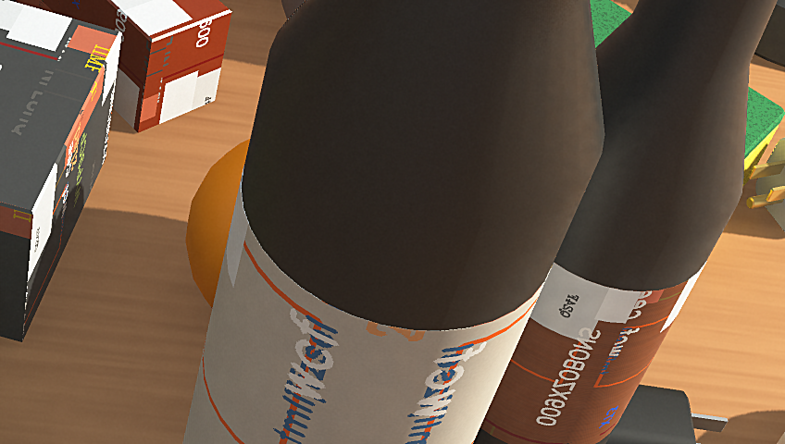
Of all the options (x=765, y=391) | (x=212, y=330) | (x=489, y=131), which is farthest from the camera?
(x=765, y=391)

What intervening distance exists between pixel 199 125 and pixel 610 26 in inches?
6.75

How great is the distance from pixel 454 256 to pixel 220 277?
79 millimetres

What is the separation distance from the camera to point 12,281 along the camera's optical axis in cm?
47.4

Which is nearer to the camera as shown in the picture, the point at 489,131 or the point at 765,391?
the point at 489,131

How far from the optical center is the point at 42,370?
1.602ft

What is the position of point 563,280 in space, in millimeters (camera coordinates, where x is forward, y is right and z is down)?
(410, 46, 16)

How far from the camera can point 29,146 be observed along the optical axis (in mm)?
469

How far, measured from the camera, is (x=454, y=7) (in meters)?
0.293

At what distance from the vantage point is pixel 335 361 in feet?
1.128

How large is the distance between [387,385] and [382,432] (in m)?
0.018

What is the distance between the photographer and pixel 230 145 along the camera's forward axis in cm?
58.0

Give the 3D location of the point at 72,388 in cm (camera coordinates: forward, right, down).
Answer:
(48.6, -10.2, 5.3)

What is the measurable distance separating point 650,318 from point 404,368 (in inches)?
4.06

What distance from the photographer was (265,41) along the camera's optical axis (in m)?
0.627

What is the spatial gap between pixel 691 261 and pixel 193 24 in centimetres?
22.5

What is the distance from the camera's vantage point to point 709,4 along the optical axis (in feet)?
1.180

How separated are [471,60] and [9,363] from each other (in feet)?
0.813

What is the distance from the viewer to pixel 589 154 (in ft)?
1.063

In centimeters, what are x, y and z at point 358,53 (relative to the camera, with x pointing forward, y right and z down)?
(30.4, -0.7, -3.4)

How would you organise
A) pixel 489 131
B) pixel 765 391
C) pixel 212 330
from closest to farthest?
pixel 489 131
pixel 212 330
pixel 765 391

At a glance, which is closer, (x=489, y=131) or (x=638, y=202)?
(x=489, y=131)

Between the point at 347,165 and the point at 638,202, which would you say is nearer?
the point at 347,165
